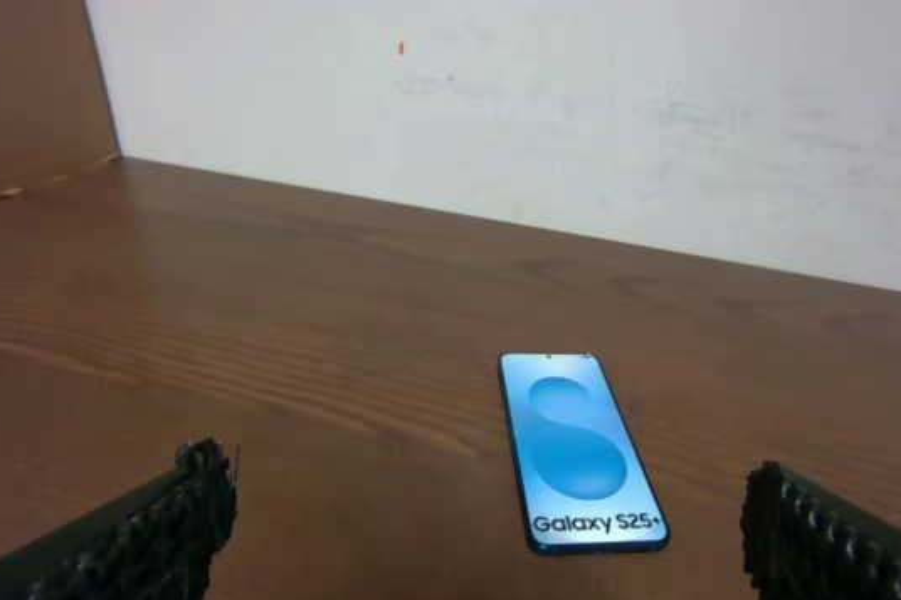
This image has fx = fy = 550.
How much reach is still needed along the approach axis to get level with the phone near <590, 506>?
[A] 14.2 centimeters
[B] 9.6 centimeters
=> [A]
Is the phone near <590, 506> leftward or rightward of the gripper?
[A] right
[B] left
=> [A]
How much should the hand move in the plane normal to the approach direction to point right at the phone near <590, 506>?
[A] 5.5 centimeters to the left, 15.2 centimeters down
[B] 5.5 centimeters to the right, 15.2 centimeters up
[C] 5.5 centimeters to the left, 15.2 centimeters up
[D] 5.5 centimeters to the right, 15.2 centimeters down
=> [D]
